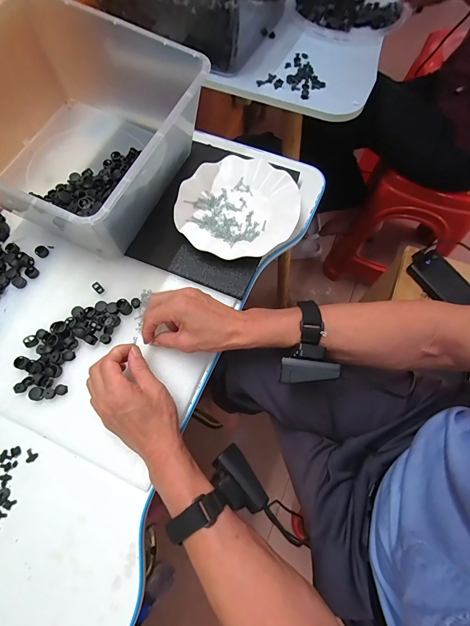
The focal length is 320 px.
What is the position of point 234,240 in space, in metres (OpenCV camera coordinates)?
(0.000, -0.109, 0.473)

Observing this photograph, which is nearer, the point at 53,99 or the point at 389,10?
the point at 53,99

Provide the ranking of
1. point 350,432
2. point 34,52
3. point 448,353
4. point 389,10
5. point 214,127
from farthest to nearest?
point 214,127 → point 389,10 → point 34,52 → point 350,432 → point 448,353

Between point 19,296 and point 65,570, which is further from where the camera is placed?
point 19,296

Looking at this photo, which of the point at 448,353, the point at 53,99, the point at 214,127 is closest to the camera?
the point at 448,353

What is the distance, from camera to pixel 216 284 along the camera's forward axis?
1.502ft

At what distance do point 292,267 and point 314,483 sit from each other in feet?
2.893

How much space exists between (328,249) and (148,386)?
101.8cm

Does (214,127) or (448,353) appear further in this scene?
(214,127)

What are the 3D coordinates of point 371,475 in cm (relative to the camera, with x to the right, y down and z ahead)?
(17.8, 21.2, 41.4)

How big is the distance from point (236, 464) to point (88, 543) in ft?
0.640

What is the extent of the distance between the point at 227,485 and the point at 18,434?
276 millimetres

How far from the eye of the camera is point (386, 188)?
2.739ft

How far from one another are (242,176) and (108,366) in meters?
0.360

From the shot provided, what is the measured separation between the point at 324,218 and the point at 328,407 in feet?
3.086

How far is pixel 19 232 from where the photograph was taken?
50.8cm

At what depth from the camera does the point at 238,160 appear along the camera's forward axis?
0.517 meters

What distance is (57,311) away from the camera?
45.2cm

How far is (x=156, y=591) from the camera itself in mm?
794

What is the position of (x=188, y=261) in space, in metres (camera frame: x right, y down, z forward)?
(-0.068, -0.077, 0.470)

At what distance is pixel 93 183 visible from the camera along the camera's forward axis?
1.621ft

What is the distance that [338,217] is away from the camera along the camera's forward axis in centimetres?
104.0

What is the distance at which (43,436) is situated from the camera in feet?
1.307
